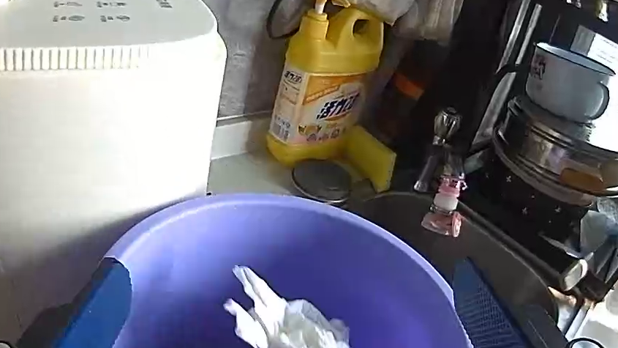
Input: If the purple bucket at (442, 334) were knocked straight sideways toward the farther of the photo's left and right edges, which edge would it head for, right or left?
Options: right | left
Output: left
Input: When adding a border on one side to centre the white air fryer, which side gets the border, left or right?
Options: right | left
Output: left
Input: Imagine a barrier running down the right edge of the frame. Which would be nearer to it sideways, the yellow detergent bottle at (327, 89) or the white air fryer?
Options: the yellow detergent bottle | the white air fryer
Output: the yellow detergent bottle
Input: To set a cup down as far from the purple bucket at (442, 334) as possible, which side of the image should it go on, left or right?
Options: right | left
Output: left
